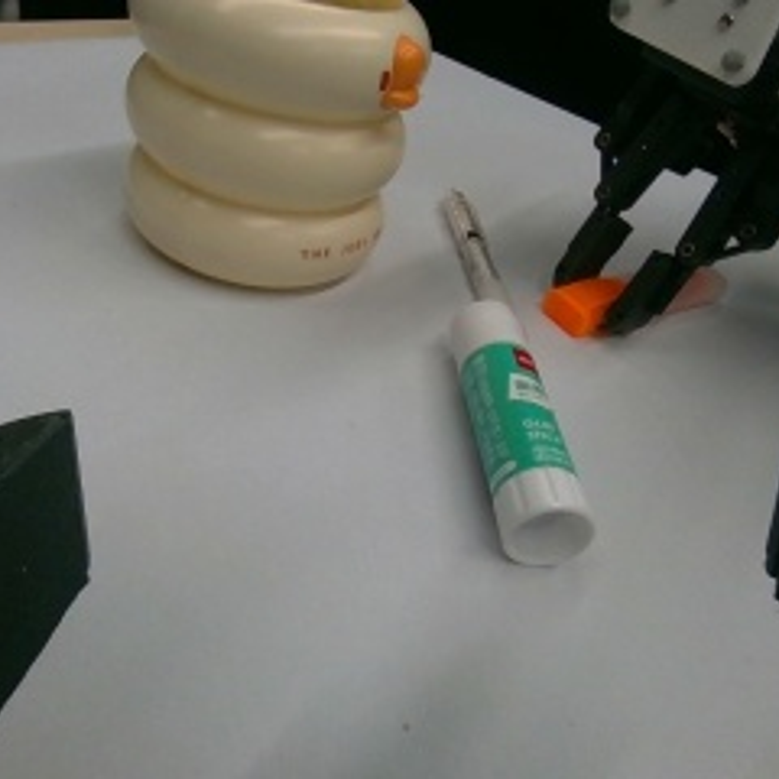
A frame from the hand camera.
Out of the glue stick and the orange cap, closest to the camera is the glue stick.
The real width of the orange cap is roughly 2.7 centimeters.
Going straight from the glue stick at (520, 430) to the orange cap at (582, 303) covers 11.8 centimeters.
